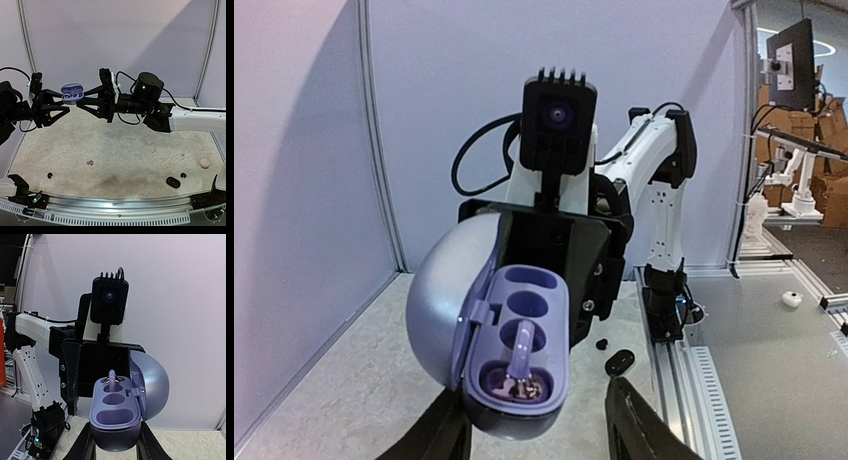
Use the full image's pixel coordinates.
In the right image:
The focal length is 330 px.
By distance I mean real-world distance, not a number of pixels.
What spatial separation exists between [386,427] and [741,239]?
949 mm

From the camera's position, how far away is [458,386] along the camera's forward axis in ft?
0.260

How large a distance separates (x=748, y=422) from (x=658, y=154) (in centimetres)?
45.6

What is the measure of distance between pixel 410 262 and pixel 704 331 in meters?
0.889

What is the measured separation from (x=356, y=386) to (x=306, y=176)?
47.5cm

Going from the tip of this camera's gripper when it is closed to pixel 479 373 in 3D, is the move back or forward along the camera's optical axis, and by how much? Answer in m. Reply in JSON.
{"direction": "back", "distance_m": 0.019}

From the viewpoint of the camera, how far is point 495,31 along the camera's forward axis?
0.715m

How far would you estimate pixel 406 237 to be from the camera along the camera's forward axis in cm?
98.8

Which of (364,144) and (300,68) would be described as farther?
(364,144)

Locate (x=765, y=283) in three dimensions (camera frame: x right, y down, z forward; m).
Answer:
(0.625, 0.159, 0.744)

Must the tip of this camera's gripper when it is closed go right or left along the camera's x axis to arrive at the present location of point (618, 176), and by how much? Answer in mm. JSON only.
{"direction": "right", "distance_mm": 85}

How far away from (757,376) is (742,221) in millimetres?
445

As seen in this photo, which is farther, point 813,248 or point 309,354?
point 813,248

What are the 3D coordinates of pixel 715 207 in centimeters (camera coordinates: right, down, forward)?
(47.6, -4.9, 79.3)

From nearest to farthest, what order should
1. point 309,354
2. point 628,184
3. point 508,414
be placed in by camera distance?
point 508,414
point 628,184
point 309,354

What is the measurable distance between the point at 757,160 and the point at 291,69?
116.4 centimetres

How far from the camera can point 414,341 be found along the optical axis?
0.250ft

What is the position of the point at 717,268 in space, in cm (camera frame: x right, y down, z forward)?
(52.0, 12.3, 85.1)

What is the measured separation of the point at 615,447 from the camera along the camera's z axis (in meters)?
0.080

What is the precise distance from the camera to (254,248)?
476 mm

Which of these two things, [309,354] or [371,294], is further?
[371,294]

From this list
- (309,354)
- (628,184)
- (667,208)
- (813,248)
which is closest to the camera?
(628,184)

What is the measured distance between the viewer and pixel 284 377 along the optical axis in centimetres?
50.8

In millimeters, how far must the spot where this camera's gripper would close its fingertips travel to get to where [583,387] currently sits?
500

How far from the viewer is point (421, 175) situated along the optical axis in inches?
35.37

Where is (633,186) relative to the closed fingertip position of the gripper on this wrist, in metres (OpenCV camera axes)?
(0.103, -0.095, 0.251)

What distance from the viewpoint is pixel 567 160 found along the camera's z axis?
164 millimetres
